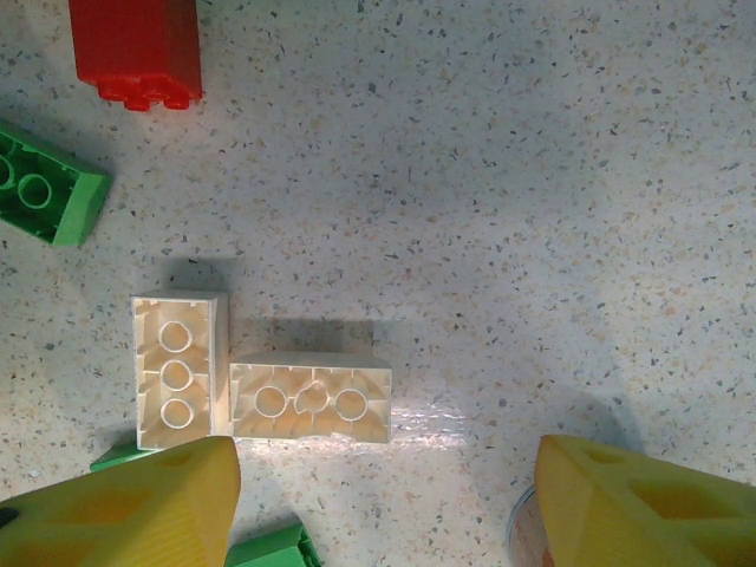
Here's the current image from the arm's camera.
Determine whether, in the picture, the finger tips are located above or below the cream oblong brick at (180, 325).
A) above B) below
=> B
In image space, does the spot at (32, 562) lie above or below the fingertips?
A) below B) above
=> A
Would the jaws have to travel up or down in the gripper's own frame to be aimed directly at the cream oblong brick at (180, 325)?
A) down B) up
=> A
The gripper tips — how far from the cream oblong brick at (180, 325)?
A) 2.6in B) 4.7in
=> B
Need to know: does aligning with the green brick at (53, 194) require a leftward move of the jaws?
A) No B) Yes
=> B
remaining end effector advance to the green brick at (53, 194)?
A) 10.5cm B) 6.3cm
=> A
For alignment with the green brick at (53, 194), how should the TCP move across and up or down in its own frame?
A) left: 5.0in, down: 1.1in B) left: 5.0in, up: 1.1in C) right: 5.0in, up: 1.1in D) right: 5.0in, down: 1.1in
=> B
